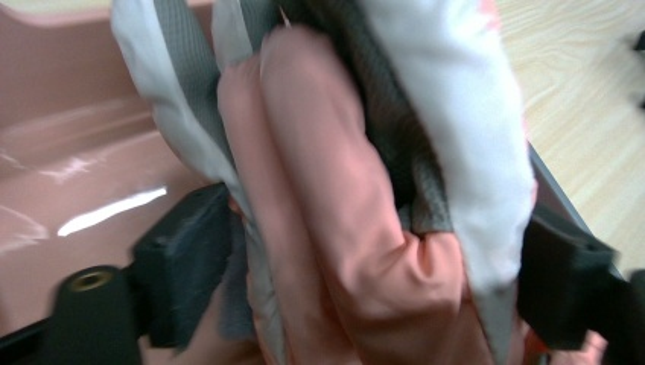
Prompt: Distance from camera to pixel (601, 190): does it exceed 10 cm?
Response: yes

Prompt: how far between the cloth at (335, 206) and pixel (399, 81)
[centimeters]
Response: 2.6 cm

Prompt: closest to cam between pixel (405, 349) and pixel (82, 166)?
Response: pixel (405, 349)

